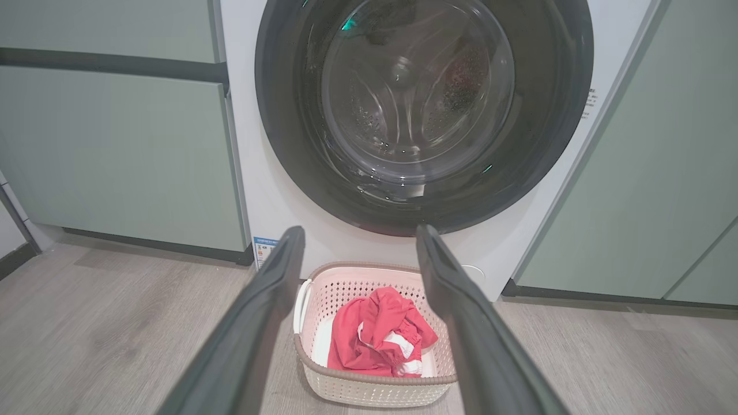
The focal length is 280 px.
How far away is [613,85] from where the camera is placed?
0.432 m

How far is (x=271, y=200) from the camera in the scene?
58.3 cm

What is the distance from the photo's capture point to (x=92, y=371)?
1.668ft

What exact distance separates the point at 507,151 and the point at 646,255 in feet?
1.628

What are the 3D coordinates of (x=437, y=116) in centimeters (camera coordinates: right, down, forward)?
(12.4, -18.6, 50.4)

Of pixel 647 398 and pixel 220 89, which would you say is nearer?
pixel 220 89

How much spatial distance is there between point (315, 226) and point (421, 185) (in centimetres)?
24.4

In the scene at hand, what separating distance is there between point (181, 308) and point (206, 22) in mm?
595

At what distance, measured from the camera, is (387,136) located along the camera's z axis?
0.533 m

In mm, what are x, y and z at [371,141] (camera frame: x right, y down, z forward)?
(5, -150, 537)

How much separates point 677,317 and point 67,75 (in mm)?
1606

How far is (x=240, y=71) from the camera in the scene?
44.4 centimetres

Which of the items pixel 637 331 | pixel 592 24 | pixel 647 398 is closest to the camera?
pixel 592 24

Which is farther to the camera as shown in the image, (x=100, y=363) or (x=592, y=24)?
(x=100, y=363)

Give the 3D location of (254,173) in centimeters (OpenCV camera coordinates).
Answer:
(-22.4, -9.1, 55.0)

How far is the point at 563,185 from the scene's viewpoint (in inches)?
21.29

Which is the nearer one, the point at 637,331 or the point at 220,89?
the point at 220,89

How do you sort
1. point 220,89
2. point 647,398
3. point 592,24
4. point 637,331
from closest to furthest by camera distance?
point 592,24, point 220,89, point 647,398, point 637,331

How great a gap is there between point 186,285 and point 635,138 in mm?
1021

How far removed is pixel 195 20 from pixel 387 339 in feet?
1.989

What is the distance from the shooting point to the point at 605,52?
398 mm

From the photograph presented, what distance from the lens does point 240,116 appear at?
19.14 inches

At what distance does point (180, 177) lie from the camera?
57.9 cm
